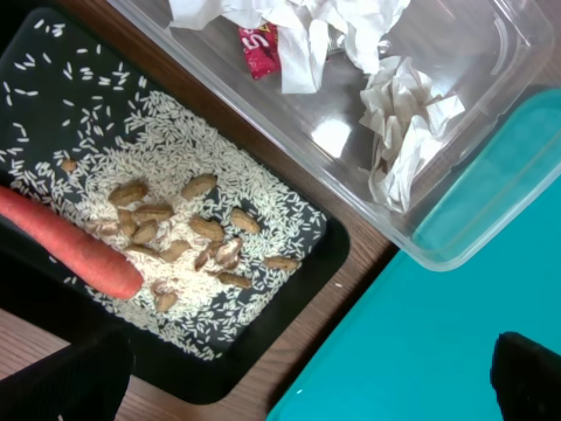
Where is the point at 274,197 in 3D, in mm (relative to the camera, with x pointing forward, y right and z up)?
(294, -4, 10)

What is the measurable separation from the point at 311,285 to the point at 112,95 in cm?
19.7

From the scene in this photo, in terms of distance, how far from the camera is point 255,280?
1.030ft

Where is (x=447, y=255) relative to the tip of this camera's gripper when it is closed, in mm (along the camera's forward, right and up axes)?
(114, 87, 8)

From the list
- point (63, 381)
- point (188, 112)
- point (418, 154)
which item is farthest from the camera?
point (188, 112)

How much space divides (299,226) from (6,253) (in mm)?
219

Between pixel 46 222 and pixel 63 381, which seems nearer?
pixel 63 381

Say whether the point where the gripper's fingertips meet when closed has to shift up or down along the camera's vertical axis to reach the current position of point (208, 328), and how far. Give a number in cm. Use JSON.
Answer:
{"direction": "down", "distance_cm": 6.5}

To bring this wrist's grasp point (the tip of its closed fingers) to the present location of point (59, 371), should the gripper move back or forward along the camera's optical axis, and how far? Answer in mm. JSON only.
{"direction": "back", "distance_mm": 22}

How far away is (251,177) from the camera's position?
288 millimetres

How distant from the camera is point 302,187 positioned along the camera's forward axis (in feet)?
0.972

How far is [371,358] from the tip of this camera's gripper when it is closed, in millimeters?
282

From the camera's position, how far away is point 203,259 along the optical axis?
0.299 metres

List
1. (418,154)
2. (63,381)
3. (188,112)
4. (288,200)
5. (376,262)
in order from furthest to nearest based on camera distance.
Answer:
(376,262) → (288,200) → (188,112) → (418,154) → (63,381)

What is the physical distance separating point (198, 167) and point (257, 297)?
117 millimetres

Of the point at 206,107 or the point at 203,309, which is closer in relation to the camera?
the point at 206,107

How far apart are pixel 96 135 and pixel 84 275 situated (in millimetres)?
100

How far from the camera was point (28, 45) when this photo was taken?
0.257 meters

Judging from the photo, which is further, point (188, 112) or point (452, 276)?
point (452, 276)

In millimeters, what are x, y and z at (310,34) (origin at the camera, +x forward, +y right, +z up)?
(218, 18, 101)

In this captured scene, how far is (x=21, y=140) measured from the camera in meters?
0.274

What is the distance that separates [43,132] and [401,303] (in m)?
0.307

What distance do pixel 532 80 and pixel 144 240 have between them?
0.315 metres

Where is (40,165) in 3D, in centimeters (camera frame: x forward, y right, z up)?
(27.9, -16.7, 3.1)

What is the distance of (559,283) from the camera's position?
0.333m

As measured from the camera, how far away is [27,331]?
0.321 meters

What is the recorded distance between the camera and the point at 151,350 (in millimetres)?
321
